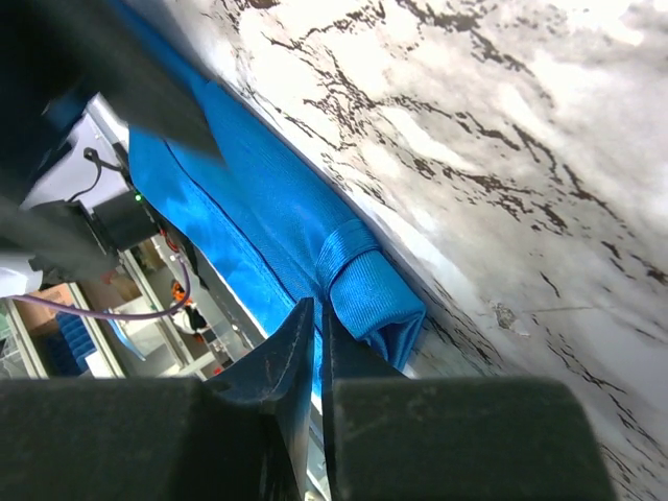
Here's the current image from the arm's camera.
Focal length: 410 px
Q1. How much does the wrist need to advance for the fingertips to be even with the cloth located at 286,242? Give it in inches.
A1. About 0.3 in.

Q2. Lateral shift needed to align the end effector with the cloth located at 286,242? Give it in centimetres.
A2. Close to 1.0 cm left.

